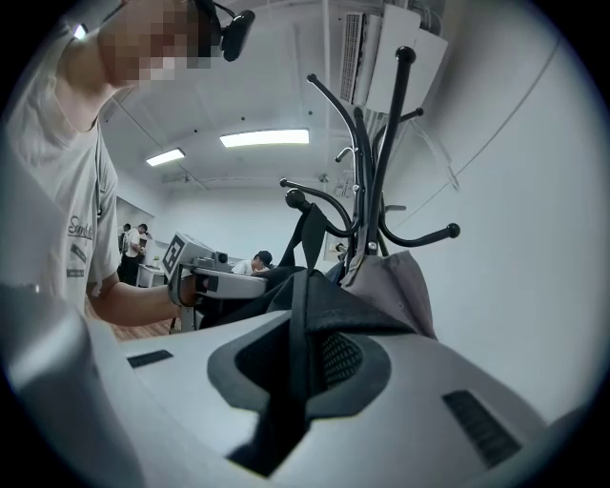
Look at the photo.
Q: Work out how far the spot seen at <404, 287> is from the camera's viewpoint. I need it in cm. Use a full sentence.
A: The spot seen at <404, 287> appears at a camera distance of 11.6 cm.
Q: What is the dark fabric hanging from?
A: The black coat rack.
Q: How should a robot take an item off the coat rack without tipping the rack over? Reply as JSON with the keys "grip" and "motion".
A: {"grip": "Hold the item's fabric or strap close to the hook it hangs from", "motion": "Lift it gently up and clear of the hook's tip before pulling it away, without tugging the rack sideways"}
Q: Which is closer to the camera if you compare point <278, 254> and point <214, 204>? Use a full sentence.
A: In this photo, of point <278, 254> and point <214, 204>, the one closer to the camera is point <278, 254>.
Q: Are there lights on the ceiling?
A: Yes, there are bright rectangular lights on the ceiling.
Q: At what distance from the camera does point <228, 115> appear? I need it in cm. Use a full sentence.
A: From the viewpoint of this photo, point <228, 115> is 161.6 cm away.
